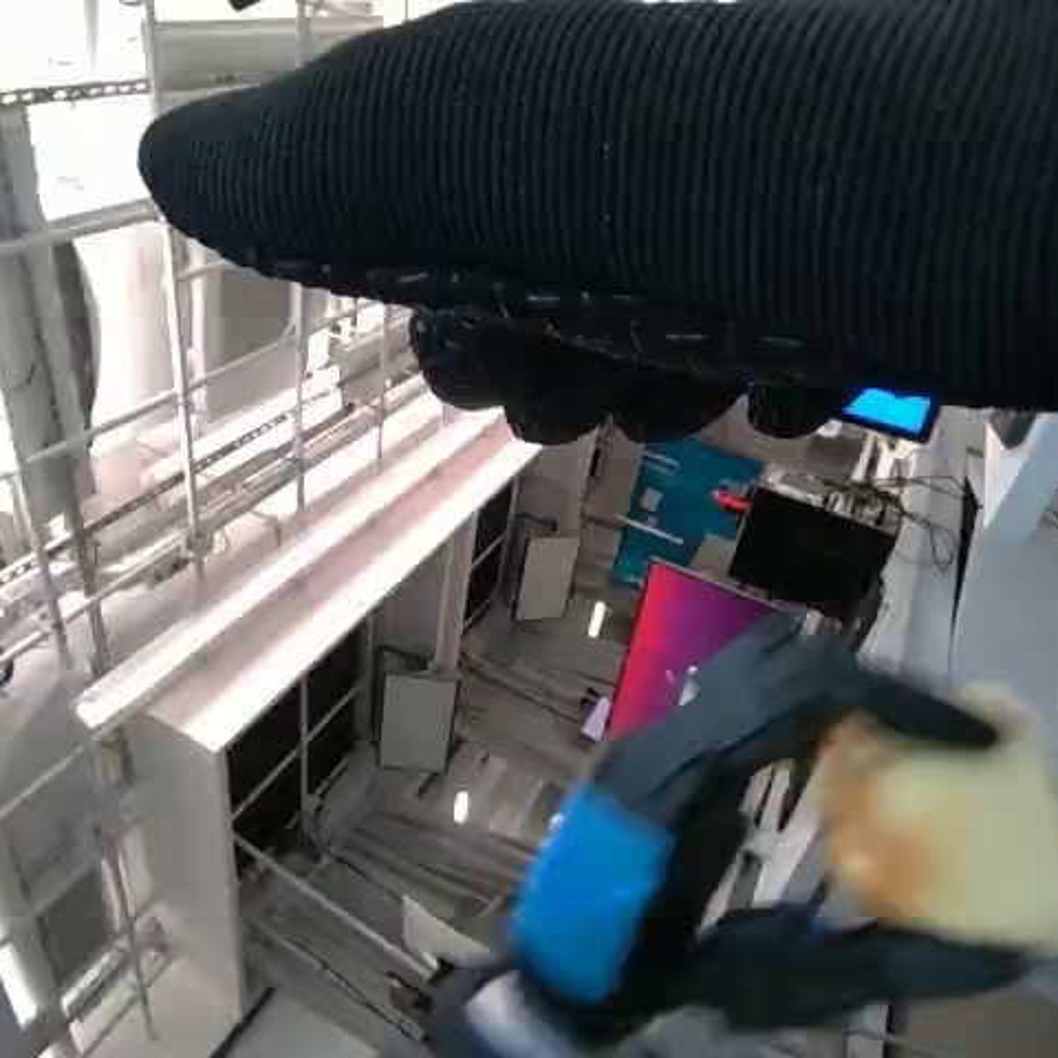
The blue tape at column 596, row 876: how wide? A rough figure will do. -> 0.03 meters
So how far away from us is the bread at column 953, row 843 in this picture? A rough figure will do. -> 0.20 meters
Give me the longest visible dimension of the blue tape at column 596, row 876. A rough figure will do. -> 0.05 meters
